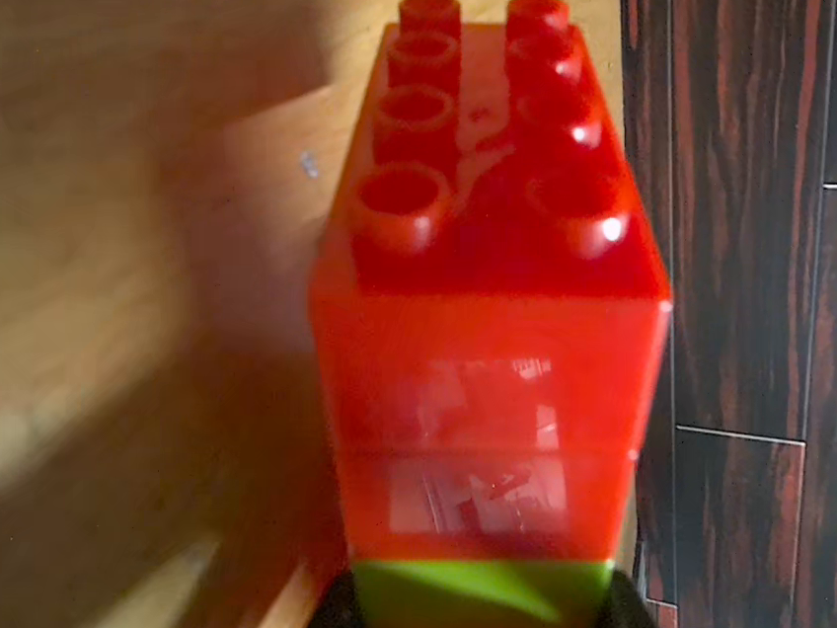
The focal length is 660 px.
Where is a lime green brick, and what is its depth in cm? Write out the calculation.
Position in the image: (420, 598)
Endpoints: (359, 600), (602, 600)
Apparent size = 602 − 359 = 243 px
True size ≈ 3.0 cm
Distance = focal length × true size ÷ apparent size = 660 × 3.0 ÷ 243 = 8.1 cm
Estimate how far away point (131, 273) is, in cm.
7.1
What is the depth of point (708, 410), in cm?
61.0
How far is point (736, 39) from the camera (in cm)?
50.2
